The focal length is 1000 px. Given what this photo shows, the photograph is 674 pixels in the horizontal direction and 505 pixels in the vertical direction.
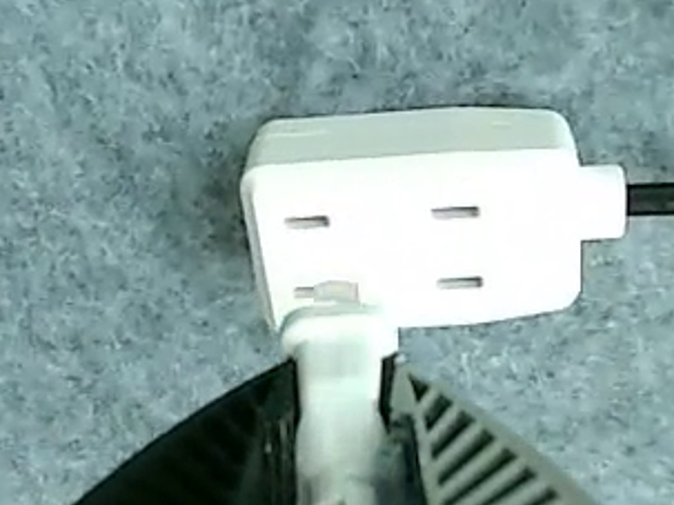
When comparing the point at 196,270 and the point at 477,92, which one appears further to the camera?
the point at 196,270

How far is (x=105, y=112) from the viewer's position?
16.4 cm

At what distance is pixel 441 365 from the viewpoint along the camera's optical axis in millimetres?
180

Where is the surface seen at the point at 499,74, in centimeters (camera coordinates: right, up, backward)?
(2.5, 2.7, -15.4)

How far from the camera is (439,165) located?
0.466 feet

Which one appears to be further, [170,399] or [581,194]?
[170,399]

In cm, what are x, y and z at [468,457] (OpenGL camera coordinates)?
(1.4, -2.3, -11.0)

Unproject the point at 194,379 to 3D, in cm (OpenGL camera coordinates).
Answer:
(-2.6, -2.4, -18.7)

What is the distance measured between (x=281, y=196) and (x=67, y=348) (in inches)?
2.49

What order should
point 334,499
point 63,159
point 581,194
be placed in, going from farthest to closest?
point 63,159, point 581,194, point 334,499

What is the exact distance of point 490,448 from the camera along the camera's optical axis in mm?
111

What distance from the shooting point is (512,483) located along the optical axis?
104mm

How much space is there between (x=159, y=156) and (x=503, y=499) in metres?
0.089

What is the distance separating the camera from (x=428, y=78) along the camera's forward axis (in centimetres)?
15.6

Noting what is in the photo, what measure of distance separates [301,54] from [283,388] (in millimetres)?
56

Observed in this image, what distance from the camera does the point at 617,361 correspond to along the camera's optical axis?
176 mm

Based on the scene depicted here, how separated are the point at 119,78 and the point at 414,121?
4.8 centimetres

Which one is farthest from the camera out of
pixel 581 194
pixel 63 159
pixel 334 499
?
pixel 63 159

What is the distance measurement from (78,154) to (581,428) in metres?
0.101

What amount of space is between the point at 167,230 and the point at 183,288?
0.038 ft

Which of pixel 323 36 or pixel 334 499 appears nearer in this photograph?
pixel 334 499

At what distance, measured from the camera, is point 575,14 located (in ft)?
0.488

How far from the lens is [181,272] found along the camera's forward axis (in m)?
0.176
